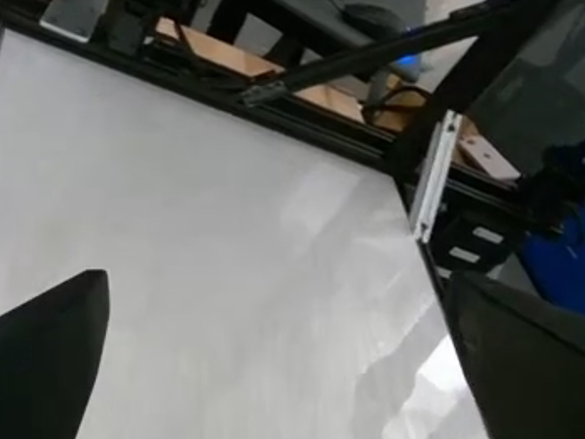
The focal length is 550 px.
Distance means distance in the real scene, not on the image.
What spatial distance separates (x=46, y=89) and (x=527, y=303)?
495 millimetres

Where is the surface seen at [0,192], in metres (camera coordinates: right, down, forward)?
(-0.217, -0.020, 0.379)

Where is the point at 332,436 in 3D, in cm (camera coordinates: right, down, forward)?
(2.6, 15.2, 39.3)

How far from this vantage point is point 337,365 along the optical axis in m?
0.44

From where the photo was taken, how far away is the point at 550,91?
1313mm

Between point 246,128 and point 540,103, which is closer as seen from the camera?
point 246,128

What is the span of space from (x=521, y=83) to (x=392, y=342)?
1.09 meters

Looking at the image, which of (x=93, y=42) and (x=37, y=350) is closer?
(x=37, y=350)

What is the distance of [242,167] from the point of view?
0.56 m

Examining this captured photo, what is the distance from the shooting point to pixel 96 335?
3.78 inches

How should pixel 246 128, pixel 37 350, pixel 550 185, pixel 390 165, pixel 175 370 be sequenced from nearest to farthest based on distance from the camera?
pixel 37 350, pixel 175 370, pixel 246 128, pixel 390 165, pixel 550 185

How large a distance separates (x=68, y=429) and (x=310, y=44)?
0.85m

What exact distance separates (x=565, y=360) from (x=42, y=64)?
1.778 feet

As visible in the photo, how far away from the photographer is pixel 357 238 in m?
0.58

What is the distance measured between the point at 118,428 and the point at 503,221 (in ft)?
2.02

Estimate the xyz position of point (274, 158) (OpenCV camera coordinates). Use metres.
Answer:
(-0.022, -0.068, 0.606)

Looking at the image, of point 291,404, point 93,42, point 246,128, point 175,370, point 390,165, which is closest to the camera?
point 175,370

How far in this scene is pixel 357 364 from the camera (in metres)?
0.46

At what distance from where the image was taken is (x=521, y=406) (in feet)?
0.29

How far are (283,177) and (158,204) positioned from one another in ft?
0.56

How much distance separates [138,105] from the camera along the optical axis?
54.5cm

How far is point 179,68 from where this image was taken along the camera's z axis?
1.985 feet
